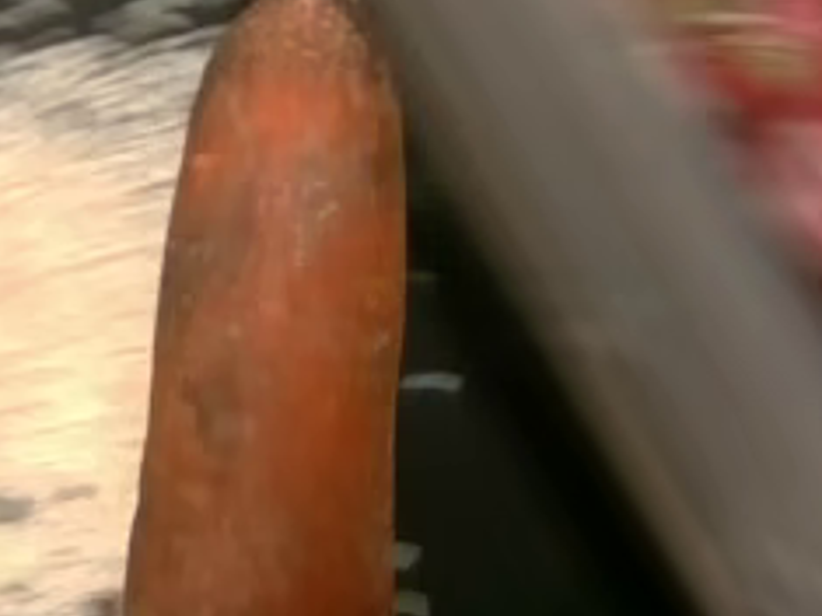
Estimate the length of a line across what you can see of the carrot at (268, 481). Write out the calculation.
Real size: about 1.9 cm
Edge pixels: (141, 477), (389, 486)
Apparent size = sqrt((389 - 141)^2 + (486 - 477)^2) = 248 px
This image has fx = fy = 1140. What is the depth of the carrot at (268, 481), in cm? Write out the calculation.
Depth = focal length * real size / apparent size = 1140 * 1.9 / 248 = 8.7 cm
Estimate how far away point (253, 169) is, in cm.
8.6
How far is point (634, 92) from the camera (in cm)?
24.2
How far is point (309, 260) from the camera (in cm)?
8.4
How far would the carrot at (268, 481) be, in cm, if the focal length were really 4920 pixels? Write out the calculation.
Depth = focal length * real size / apparent size = 4920 * 1.9 / 248 = 37.7 cm
